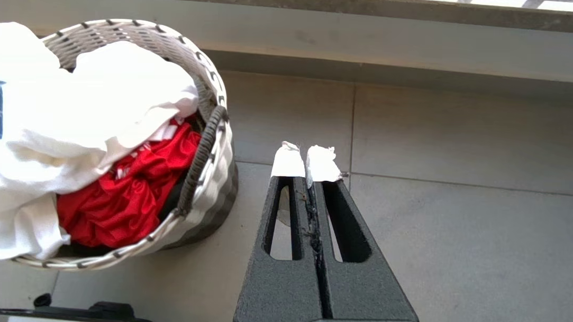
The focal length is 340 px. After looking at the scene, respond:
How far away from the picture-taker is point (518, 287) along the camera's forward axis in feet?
2.316

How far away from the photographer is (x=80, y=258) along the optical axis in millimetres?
396

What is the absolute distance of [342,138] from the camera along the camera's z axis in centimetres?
79.5

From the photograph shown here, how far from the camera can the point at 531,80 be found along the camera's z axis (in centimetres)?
76.5

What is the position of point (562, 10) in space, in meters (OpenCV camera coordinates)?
(0.444, -0.242, 0.578)

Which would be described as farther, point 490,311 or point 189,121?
point 490,311

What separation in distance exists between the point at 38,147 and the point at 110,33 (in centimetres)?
23.5

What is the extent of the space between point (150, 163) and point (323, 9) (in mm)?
406

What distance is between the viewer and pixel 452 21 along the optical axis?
24.22 inches

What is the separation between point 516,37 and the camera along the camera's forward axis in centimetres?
65.3

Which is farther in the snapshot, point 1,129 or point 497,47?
point 497,47

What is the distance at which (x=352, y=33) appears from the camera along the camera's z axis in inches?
27.28

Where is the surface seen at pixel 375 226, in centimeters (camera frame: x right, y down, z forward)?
(18.5, 13.6, 73.1)

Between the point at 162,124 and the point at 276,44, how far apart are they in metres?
0.388

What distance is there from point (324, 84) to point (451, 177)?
0.354 meters

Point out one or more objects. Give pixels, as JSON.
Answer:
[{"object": "basket", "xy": [209, 152]}]

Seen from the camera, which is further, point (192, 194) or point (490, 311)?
point (490, 311)

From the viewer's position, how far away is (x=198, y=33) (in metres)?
0.735
